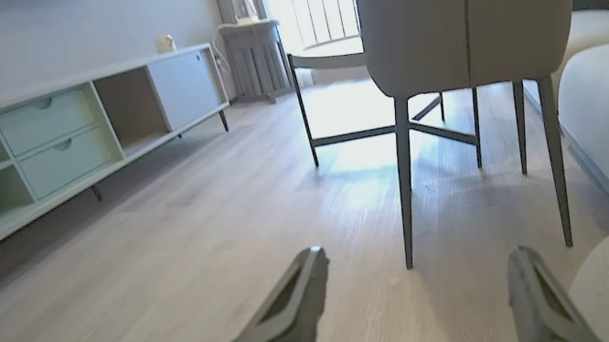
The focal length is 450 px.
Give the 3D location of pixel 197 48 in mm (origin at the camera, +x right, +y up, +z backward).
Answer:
(-581, 690, -2789)

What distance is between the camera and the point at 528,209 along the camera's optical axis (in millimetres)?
1147

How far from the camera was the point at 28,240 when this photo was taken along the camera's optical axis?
2.018m

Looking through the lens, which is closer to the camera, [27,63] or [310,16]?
[27,63]

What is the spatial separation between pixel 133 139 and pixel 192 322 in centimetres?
148.8

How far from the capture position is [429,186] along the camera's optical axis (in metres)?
1.479

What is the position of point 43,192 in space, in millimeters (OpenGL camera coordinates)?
(-882, -78, -1795)

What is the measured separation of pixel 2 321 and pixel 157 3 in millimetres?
2353

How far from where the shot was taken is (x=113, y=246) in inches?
68.42

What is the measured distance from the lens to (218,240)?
1.539 metres

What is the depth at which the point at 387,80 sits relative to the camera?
3.079 ft

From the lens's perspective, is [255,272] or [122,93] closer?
[255,272]

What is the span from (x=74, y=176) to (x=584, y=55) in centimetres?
186.4

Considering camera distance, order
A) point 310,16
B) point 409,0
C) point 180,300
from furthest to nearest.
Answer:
point 310,16
point 180,300
point 409,0

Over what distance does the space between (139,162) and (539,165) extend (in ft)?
7.254

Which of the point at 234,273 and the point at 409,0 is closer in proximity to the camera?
the point at 409,0

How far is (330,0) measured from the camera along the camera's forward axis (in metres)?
3.928

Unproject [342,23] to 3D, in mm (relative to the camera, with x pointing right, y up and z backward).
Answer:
(334, 1280, -3985)

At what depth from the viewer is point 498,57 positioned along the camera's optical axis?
2.728 feet

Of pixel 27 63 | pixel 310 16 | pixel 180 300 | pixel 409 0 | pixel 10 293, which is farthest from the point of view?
pixel 310 16

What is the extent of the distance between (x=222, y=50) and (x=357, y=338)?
3288mm

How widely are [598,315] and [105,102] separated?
2.466 m

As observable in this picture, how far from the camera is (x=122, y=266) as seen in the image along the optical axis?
5.092 ft
